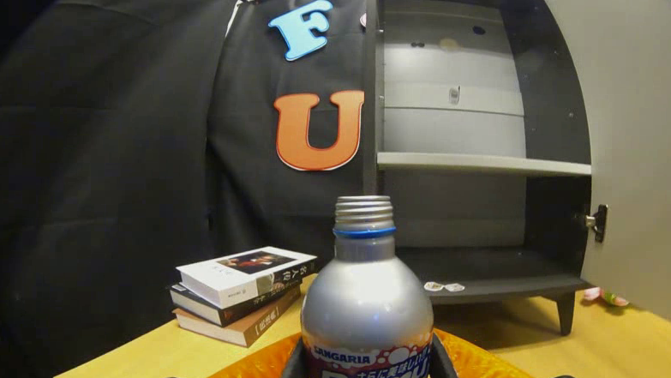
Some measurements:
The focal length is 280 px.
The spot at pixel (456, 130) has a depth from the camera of 51.5 cm.
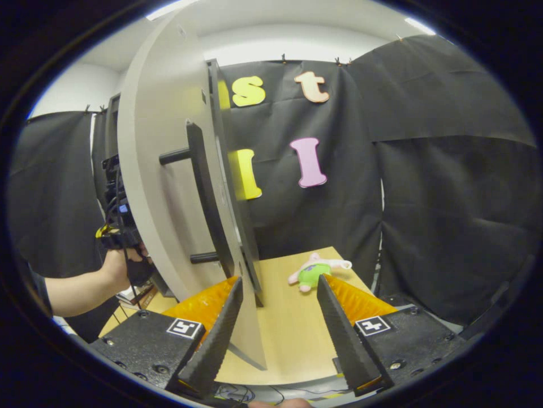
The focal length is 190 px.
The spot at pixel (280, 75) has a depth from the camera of 85.0 cm.
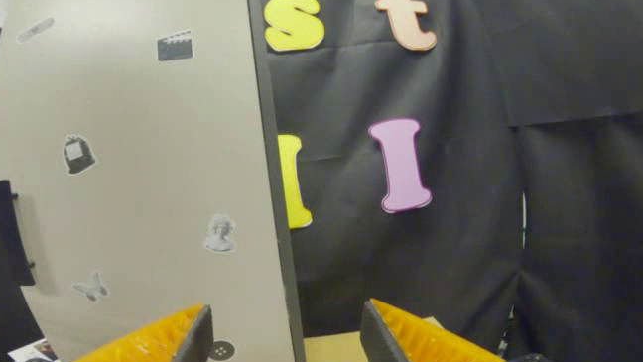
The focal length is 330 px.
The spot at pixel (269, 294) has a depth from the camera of 36.0 cm.
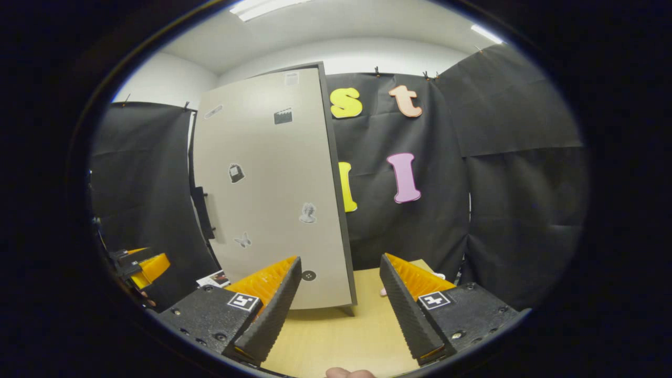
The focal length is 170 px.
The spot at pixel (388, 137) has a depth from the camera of 86.1 cm.
